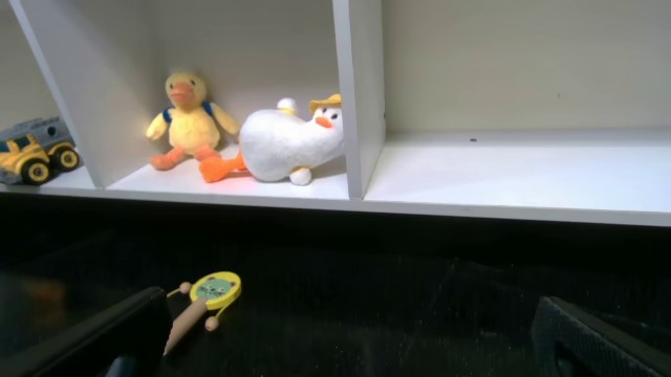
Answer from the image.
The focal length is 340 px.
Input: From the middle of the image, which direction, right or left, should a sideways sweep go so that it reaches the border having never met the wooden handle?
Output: right
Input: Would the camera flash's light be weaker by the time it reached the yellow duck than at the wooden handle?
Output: yes
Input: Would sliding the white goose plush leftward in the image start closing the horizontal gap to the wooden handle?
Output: yes
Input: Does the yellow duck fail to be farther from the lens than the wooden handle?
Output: no
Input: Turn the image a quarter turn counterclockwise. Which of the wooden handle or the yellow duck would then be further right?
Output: the wooden handle
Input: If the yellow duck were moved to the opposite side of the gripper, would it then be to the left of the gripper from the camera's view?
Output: no
